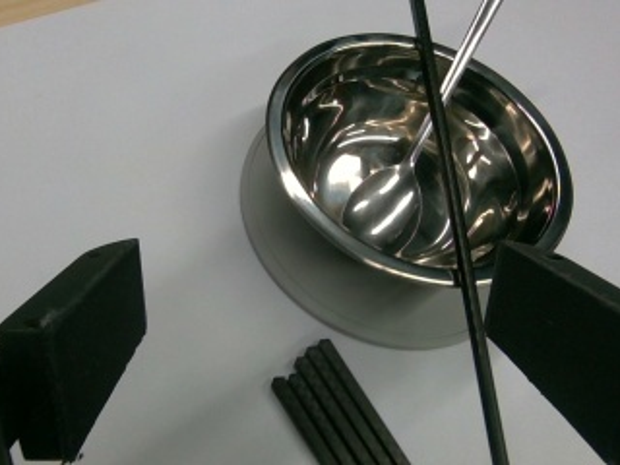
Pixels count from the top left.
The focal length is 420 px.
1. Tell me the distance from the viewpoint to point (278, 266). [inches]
7.7 in
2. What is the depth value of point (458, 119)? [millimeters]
228 mm
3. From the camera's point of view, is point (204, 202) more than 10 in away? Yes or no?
no
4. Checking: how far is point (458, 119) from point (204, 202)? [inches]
5.5 in
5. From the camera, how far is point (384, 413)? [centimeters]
17.9 cm
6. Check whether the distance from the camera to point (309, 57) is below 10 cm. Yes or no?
no
